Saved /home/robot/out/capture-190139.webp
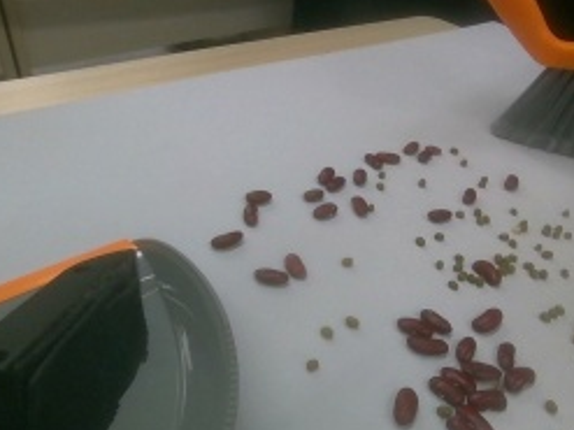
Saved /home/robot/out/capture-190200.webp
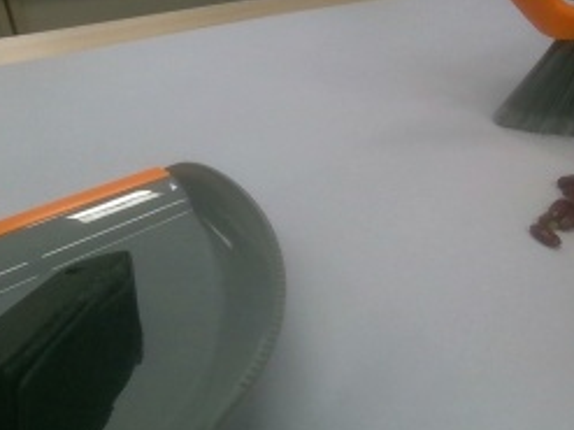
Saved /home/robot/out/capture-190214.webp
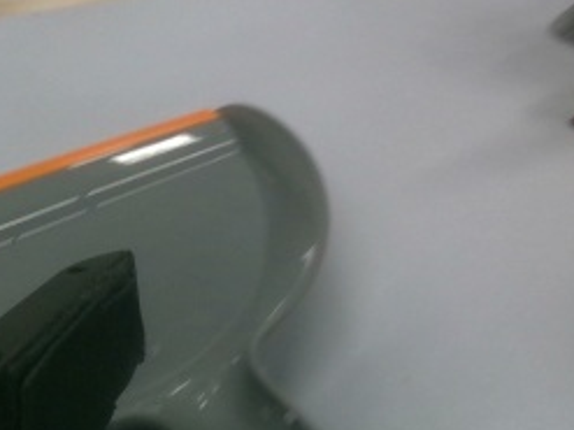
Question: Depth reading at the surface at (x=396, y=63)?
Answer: 12.5 inches

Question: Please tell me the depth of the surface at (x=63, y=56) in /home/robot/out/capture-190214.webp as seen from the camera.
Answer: 11.9 inches

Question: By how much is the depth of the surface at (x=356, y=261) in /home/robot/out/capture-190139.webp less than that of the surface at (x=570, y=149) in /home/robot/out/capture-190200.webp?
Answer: 2.1 inches

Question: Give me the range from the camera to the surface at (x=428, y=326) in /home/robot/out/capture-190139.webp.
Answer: 8.7 inches

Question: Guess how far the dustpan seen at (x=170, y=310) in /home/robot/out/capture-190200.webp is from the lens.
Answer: 7.4 inches

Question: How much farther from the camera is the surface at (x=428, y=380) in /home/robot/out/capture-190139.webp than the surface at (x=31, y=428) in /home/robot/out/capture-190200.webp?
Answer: 5.4 inches

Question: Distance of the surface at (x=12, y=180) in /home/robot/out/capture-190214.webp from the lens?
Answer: 8.6 inches

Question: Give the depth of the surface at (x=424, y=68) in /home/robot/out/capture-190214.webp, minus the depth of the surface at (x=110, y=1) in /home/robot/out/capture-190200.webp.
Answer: -43.2 inches

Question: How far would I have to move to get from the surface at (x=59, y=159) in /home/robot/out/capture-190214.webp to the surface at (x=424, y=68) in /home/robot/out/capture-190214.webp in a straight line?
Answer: 8.5 inches

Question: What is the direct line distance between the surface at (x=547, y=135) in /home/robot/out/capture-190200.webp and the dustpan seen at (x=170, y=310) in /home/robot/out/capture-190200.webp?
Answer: 10.3 inches

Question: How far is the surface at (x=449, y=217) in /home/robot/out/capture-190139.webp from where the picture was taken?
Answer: 11.3 inches

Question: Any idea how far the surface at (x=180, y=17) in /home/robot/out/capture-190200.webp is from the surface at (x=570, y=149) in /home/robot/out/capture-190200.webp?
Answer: 14.1 inches

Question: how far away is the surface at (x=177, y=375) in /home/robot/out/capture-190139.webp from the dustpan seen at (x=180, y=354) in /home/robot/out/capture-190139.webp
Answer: 0.3 inches

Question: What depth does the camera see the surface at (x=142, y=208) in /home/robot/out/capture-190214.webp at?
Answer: 8.3 inches

